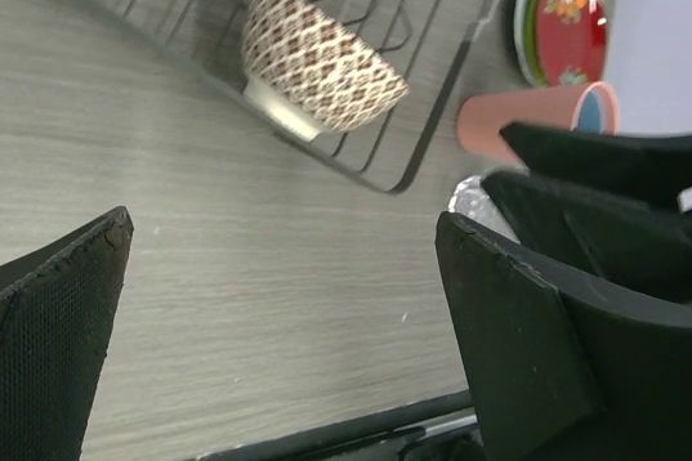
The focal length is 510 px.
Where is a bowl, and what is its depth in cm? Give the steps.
Location: (317, 80)
Endpoints: (244, 24), (370, 119)
Apparent size = sqrt((370 - 244)^2 + (119 - 24)^2) = 158 px
Actual size ≈ 9.2 cm
Depth = focal length * actual size / apparent size = 510 * 9.2 / 158 = 29.7 cm
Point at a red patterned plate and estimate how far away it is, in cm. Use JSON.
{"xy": [572, 23], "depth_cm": 59.0}
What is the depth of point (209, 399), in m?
0.38
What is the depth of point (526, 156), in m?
0.28
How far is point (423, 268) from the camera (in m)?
0.52
